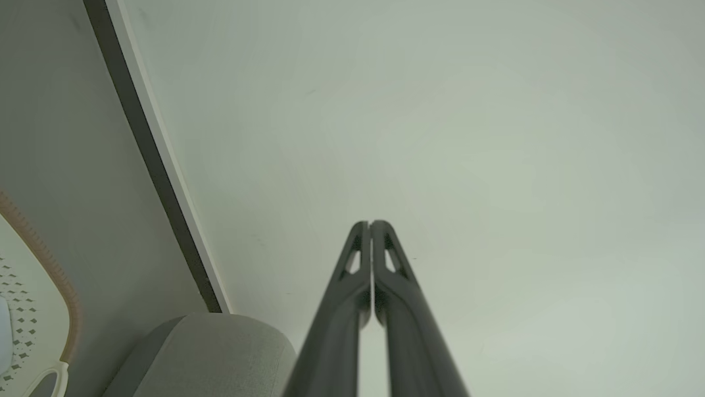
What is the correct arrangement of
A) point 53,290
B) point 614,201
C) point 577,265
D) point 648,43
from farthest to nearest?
point 577,265
point 614,201
point 648,43
point 53,290

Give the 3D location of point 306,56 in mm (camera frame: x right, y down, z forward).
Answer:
(-81, -250, 570)

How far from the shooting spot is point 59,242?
0.519m

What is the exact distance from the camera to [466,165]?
2.171 feet

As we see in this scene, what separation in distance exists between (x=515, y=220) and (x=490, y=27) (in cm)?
41.4

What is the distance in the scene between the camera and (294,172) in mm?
700

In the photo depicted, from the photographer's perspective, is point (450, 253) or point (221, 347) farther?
point (450, 253)

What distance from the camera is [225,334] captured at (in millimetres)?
630

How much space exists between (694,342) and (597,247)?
24.17 inches

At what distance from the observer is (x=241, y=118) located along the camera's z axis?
0.642m

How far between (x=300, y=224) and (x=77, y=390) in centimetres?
50.5

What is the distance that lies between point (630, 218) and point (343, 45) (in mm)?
725

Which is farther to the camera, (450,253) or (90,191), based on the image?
(450,253)

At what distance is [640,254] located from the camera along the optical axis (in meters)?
0.739

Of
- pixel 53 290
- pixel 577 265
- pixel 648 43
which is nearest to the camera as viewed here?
pixel 53 290

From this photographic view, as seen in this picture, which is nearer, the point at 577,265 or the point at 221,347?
the point at 221,347

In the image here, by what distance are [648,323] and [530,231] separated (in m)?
0.557

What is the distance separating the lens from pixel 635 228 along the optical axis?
2.297 ft

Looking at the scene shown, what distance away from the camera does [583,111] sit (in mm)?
581

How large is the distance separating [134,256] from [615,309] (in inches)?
48.42

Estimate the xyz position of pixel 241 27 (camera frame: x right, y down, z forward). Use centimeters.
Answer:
(-19.0, -29.2, 55.3)

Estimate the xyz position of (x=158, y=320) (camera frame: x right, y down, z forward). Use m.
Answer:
(-0.455, 0.287, 0.752)

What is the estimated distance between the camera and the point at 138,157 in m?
0.691
